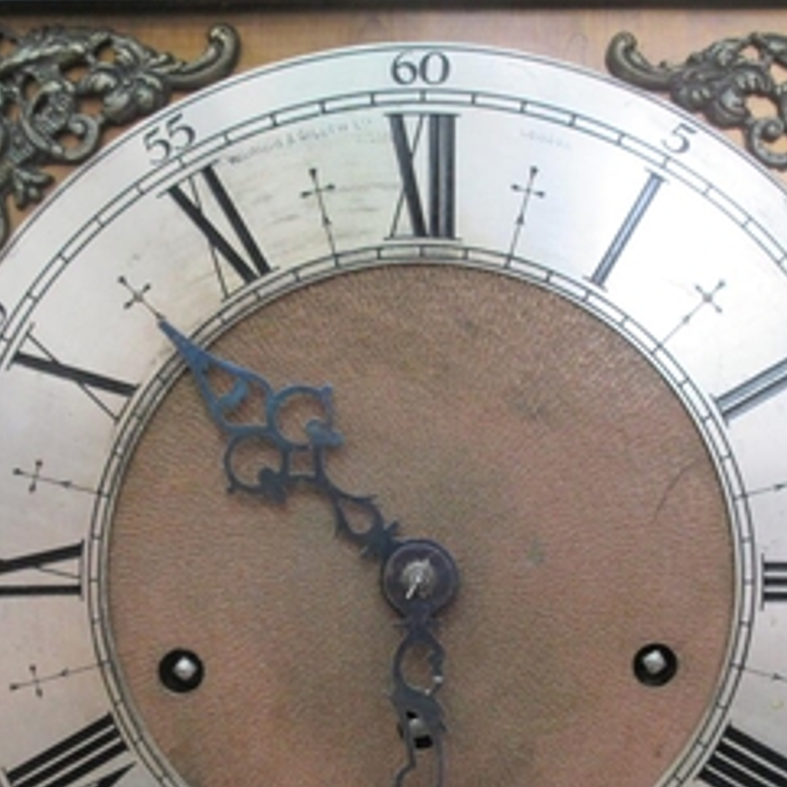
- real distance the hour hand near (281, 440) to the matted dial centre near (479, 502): 1.8 inches
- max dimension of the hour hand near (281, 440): 2.9 inches
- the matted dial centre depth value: 18.0 inches
